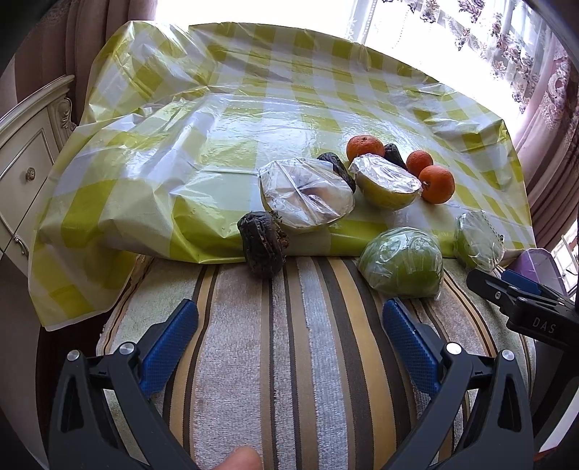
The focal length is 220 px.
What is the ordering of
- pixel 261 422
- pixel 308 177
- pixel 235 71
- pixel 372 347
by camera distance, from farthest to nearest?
pixel 235 71, pixel 308 177, pixel 372 347, pixel 261 422

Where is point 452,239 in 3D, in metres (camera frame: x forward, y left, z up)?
(0.190, -0.170, 0.000)

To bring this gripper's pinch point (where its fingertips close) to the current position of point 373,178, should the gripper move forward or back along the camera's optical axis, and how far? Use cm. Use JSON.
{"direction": "forward", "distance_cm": 3.6}

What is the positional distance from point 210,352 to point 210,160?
0.548ft

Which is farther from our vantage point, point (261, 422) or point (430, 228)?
point (430, 228)

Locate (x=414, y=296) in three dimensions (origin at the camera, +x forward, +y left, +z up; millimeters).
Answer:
(119, -75, -35)

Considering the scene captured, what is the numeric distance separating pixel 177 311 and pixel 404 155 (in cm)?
33.9

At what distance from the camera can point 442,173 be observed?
0.632 ft

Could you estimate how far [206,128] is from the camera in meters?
0.228

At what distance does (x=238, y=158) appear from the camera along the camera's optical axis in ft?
0.664

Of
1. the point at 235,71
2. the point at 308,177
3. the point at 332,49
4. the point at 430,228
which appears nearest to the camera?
the point at 308,177

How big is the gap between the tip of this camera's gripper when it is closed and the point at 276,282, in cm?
1.3

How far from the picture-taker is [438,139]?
43.1 cm

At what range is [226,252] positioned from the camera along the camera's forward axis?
0.473 feet

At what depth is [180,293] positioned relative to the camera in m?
0.122

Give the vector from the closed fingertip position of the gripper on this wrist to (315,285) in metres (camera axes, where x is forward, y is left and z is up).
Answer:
(0.004, -0.015, 0.007)

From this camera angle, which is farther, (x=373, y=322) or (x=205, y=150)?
(x=205, y=150)

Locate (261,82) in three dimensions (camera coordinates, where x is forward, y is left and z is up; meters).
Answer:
(0.418, 0.068, 0.361)

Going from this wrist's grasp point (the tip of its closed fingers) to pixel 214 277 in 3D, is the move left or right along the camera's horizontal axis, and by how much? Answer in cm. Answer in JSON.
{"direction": "left", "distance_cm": 4.8}

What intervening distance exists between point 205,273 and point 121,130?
0.206m

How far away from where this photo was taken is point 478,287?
0.419ft

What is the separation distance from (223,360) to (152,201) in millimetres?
106

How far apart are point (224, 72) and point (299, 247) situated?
49.8cm

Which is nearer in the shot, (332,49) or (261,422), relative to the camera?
(261,422)

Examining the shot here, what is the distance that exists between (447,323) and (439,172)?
164 mm

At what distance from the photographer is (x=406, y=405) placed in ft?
0.245

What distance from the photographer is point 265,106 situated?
0.309 metres
